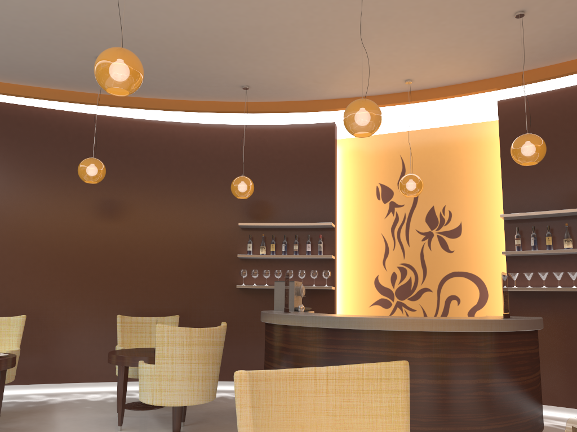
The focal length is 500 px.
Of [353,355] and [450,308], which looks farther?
[450,308]

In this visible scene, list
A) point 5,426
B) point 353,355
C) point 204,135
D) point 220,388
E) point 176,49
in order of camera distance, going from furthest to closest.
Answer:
1. point 204,135
2. point 220,388
3. point 176,49
4. point 5,426
5. point 353,355

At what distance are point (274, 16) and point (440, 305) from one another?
4.48 meters

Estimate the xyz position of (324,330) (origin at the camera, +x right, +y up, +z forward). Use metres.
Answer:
(0.32, -1.00, 4.34)

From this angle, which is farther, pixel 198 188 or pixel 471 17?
pixel 198 188

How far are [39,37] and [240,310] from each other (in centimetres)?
418

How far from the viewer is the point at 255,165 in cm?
737

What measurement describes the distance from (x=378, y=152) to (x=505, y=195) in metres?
2.16

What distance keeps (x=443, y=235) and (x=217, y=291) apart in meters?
3.32

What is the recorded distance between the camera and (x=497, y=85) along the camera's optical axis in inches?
243

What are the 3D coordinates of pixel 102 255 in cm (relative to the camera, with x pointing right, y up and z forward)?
(-256, -55, 688)

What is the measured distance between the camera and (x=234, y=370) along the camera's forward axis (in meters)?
6.90

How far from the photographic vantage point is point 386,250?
7.48 m

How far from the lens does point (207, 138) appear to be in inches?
292

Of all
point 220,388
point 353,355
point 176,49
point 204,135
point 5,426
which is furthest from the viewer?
point 204,135

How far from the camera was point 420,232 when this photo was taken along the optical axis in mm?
7315

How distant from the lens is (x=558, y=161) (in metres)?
5.92

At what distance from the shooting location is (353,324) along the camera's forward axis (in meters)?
4.17

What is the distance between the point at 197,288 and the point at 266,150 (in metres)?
2.24

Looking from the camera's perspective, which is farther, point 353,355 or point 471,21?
point 471,21

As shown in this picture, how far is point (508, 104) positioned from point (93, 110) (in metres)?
5.67

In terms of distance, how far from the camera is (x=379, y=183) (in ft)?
25.2

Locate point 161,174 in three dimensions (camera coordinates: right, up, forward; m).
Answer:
(-1.84, 0.60, 7.24)
